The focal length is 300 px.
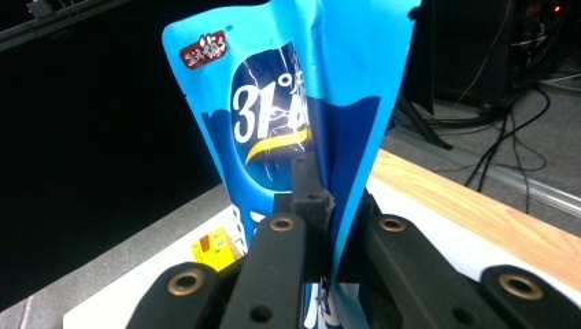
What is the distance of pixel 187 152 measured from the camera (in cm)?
123.1

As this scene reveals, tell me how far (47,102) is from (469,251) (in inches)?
44.44

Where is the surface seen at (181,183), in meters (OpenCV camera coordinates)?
(-0.475, 0.083, 1.303)

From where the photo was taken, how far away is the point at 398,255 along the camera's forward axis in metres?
0.06

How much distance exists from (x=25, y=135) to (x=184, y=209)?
0.81 metres

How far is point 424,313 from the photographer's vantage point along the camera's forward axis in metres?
0.05

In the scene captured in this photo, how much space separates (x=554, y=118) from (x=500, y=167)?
1.366 ft

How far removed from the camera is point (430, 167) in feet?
4.38

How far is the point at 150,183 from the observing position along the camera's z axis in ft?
4.02

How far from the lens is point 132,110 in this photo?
3.389 ft

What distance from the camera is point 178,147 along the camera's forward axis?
1198 millimetres

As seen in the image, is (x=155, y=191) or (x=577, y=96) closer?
(x=155, y=191)

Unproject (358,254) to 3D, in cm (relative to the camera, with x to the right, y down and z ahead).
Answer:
(1.8, 2.4, 7.9)

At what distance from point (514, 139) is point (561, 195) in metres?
0.35

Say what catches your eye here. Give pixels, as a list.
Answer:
- pouch (274, 117)

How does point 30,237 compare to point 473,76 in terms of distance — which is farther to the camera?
point 473,76

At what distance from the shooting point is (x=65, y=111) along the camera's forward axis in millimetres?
930

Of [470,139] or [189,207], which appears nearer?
[470,139]
